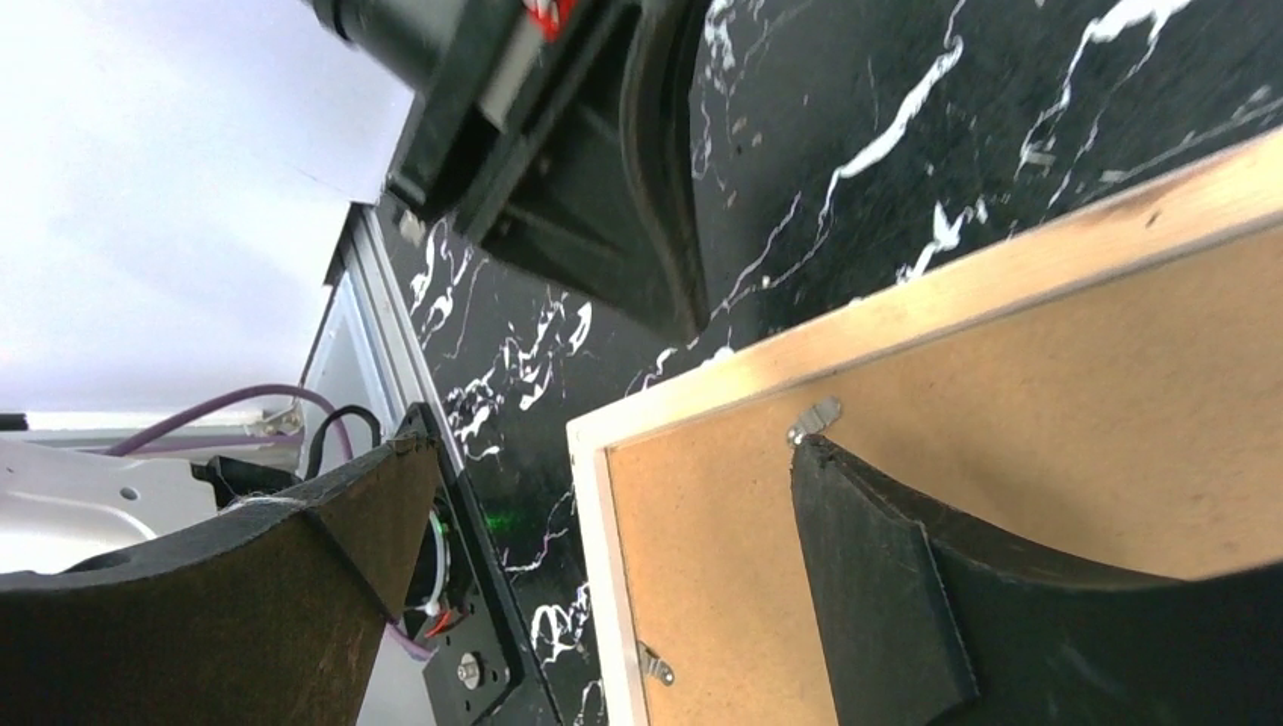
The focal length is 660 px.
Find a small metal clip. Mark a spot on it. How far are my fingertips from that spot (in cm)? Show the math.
Where the fingertips would meet: at (607, 447), depth ≈ 14.9 cm
Small metal clip: at (822, 415), depth ≈ 20.4 cm
Forward = object depth − fingertip depth = 20.4 − 14.9 = 5.5 cm
Right of the fingertips ≈ 6.4 cm
Down from the fingertips ≈ -0.3 cm
Distance = √(forward² + right² + down²) = √(5.5² + 6.4² + (-0.3)²) = 8.4 cm
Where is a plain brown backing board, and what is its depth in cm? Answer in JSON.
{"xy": [1081, 419], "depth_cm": 15.9}
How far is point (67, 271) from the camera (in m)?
0.481
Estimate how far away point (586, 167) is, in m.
0.183
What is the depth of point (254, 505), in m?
0.098
